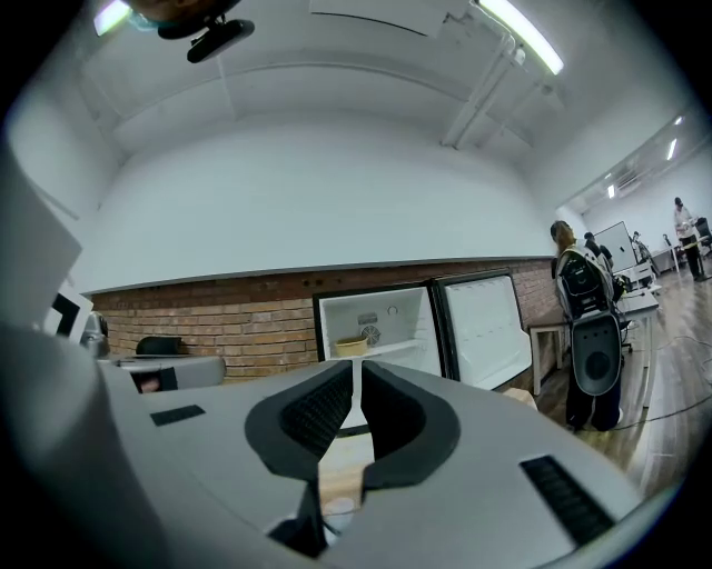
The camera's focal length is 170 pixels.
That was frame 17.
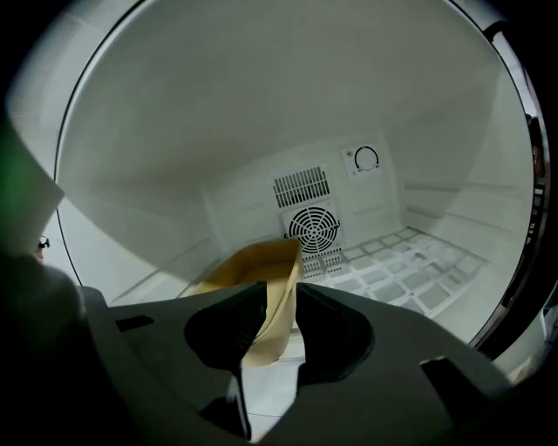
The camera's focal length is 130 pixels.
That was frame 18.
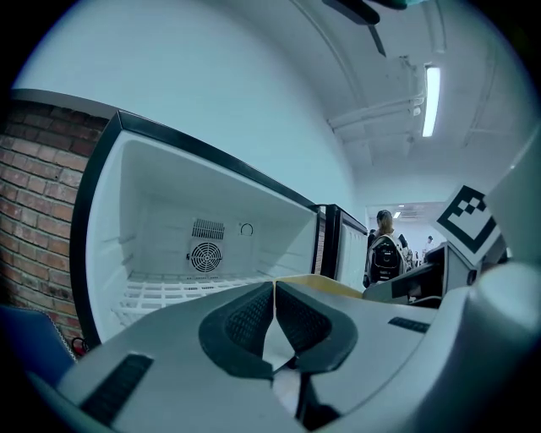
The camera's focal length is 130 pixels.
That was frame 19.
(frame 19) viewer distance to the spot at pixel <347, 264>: 33.3 centimetres
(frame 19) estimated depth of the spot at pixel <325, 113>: 147.6 centimetres
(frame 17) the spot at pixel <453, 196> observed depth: 124.1 centimetres
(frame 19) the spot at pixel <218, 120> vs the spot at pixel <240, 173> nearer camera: the spot at pixel <240, 173>
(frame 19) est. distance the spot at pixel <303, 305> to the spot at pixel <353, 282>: 50.7 centimetres
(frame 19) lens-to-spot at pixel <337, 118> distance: 141.3 centimetres
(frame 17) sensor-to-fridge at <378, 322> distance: 75.6 centimetres
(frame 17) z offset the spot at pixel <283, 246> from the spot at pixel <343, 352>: 31.2 centimetres
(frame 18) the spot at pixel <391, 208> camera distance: 20.3 centimetres
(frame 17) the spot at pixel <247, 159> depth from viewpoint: 96.8 centimetres
